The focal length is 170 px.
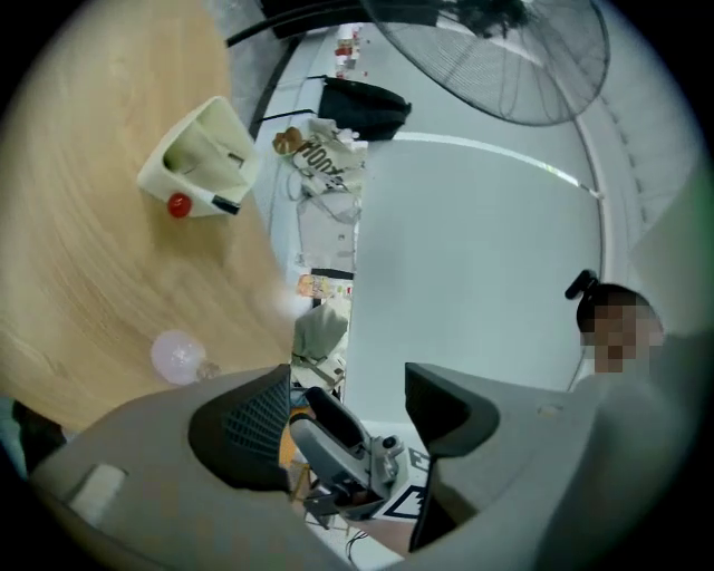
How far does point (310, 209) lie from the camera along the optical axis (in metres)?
0.669

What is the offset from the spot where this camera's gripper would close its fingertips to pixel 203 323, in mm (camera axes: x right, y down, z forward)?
(-282, 22, 132)

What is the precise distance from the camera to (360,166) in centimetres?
68.0

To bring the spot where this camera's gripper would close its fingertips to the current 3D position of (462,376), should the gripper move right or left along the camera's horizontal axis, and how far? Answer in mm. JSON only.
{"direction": "right", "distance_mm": 41}

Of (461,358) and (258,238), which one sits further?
(461,358)

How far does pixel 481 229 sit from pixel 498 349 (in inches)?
26.19

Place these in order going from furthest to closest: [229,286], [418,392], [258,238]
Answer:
[258,238] > [229,286] > [418,392]

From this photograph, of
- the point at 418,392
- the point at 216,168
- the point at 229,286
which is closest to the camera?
the point at 418,392

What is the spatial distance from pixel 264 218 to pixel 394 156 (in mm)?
766

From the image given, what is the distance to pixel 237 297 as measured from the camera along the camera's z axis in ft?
1.080

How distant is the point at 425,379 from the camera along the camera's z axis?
68 mm

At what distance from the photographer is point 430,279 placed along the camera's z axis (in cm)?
79.3

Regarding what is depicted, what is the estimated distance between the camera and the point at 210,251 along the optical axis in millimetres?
249

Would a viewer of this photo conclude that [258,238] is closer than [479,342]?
Yes

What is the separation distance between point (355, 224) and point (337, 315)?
45.8 cm

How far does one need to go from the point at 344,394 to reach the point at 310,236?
35.18 inches

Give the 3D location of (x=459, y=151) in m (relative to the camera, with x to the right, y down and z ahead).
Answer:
(0.606, -0.763, 0.731)

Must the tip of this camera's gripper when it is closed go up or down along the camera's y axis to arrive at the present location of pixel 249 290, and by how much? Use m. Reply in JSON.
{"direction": "up", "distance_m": 0.035}

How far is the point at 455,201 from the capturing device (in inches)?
29.75

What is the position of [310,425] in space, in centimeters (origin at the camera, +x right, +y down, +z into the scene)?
(-3.9, 13.0, 12.3)

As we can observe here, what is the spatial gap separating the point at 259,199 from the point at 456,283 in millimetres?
1018

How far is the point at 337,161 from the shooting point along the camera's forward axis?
0.655 metres

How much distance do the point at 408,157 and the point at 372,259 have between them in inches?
24.58

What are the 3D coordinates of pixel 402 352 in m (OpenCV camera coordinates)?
(0.252, 0.370, 0.829)

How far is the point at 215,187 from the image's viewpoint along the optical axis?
18.4 centimetres

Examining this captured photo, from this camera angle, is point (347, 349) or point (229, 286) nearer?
point (229, 286)

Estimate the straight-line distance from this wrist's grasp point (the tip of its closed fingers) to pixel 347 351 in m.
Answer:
0.835
